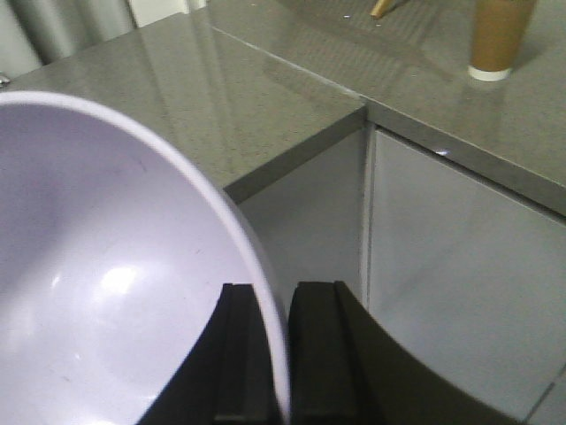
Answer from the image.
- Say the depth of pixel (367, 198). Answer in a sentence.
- I'd say 80.4 cm.
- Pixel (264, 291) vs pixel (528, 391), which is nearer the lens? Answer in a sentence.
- That's pixel (264, 291).
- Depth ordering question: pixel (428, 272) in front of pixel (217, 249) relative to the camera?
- No
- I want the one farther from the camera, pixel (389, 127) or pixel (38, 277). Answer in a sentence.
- That's pixel (389, 127).
